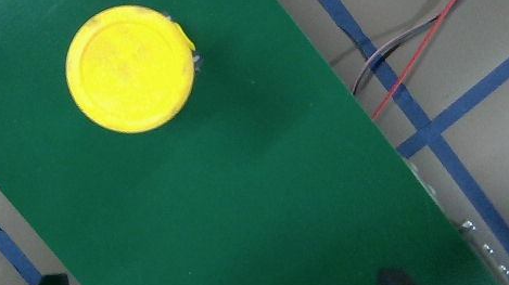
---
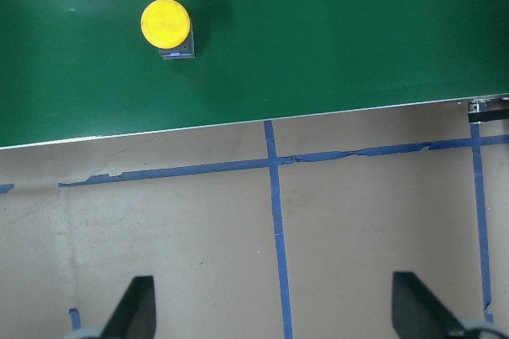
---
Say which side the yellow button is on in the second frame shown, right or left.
left

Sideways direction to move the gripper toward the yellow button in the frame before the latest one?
left

